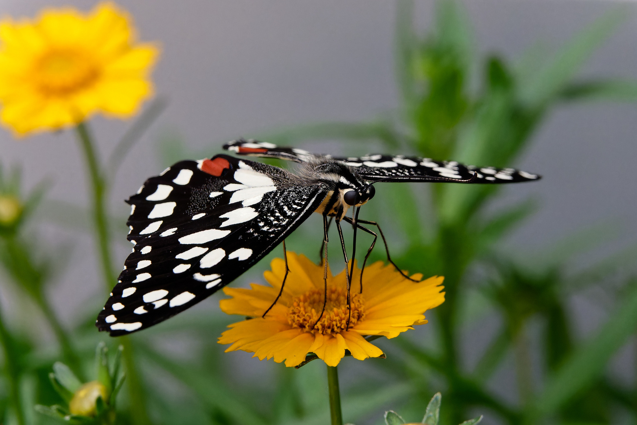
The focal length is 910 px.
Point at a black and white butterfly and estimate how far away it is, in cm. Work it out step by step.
Location: (246, 219)
Opposite edges: (99, 315), (532, 174)
Size in the image = √((532 − 99)² + (315 − 174)²) = 455 px
Physical size ≈ 8.3 cm
Depth = focal length × physical size / size in the image = 910 × 8.3 / 455 = 16.6 cm
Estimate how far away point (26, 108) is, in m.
0.242
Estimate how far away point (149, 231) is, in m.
0.164
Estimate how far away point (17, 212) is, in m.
0.216
